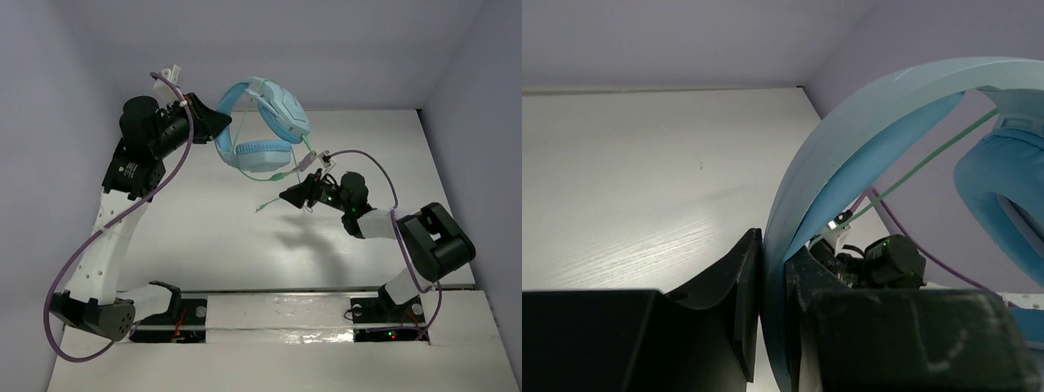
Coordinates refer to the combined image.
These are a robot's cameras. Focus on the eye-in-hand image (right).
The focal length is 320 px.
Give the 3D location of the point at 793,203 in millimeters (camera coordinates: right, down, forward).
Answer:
(3, 1, 108)

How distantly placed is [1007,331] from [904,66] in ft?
2.892

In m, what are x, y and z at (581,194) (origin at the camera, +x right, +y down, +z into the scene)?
(-0.321, -0.009, 0.499)

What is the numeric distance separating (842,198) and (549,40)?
0.570 meters

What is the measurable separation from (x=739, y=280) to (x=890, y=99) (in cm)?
7.5

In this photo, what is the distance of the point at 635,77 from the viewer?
0.626m

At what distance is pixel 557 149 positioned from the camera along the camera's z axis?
0.508 m

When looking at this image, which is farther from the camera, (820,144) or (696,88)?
(696,88)

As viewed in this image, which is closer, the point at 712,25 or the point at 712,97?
the point at 712,25

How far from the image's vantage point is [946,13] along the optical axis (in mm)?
701

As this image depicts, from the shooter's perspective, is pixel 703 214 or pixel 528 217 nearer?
pixel 528 217

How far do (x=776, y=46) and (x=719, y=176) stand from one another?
13.96 inches

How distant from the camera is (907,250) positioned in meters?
0.440

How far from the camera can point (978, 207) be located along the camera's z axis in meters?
0.165

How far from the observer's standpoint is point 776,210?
118mm

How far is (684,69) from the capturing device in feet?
2.212

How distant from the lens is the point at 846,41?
886 mm
